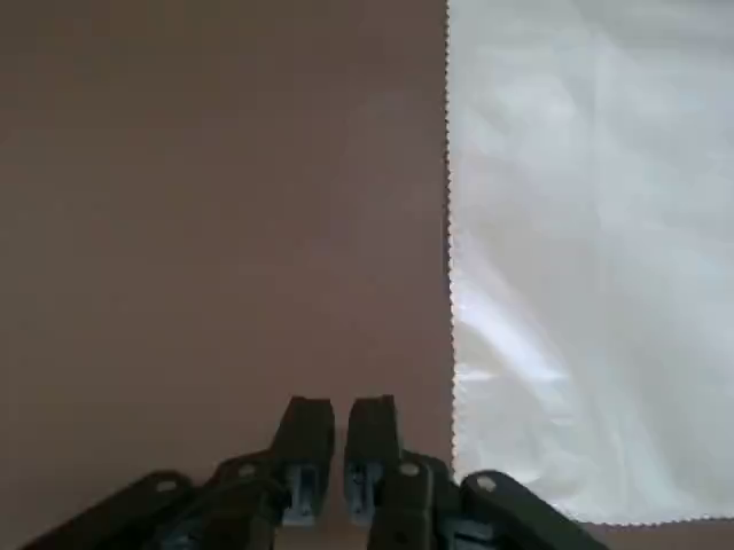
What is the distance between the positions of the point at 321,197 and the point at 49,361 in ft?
0.574

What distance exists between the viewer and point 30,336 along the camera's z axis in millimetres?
243

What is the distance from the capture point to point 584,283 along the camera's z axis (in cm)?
25.3

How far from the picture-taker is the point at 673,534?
0.780 feet

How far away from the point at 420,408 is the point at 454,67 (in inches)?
7.99

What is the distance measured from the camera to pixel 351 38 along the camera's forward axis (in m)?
0.269

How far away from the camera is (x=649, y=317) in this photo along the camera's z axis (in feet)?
0.824

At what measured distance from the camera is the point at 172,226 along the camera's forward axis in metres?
0.252

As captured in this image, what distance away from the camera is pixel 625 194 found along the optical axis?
0.855ft

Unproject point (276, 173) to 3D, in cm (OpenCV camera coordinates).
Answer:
(-5.4, -6.2, 25.7)

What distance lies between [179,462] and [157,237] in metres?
0.124

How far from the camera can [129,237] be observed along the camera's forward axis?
0.251 metres

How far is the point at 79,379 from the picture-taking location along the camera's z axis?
0.787ft

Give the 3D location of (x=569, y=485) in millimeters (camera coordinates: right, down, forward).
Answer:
(108, 112, 239)

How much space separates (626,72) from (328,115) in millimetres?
185

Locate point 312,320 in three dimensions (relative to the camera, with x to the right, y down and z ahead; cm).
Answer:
(-3.2, 2.2, 24.7)

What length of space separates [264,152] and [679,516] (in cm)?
30.6
